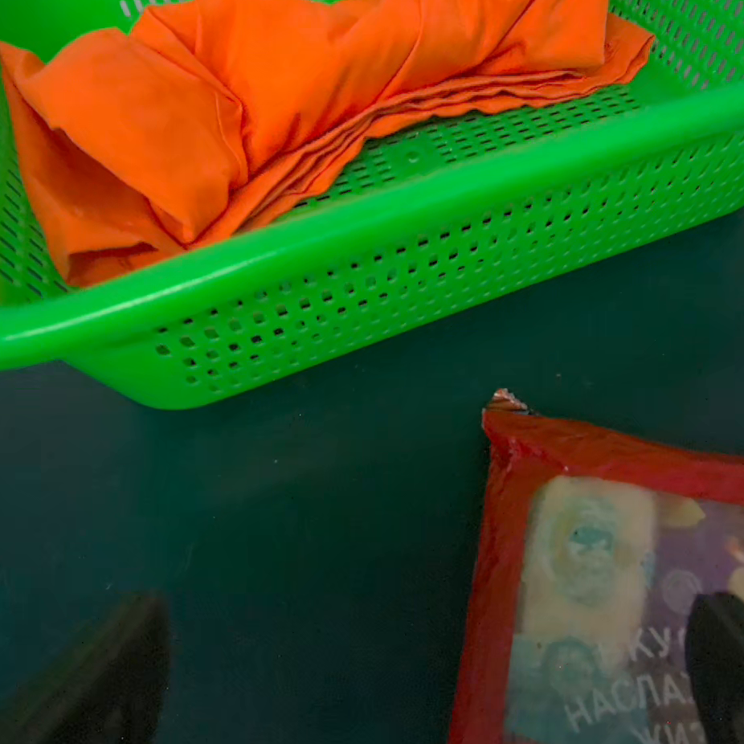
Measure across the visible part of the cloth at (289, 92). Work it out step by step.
Real size ≈ 29.4 cm
Endpoints: (20, 171), (607, 0)
Size in the image = √((607 − 20)² + (171 − 0)²) = 611 px
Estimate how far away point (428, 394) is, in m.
0.229
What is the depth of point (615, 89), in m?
0.332
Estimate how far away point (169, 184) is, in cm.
22.5
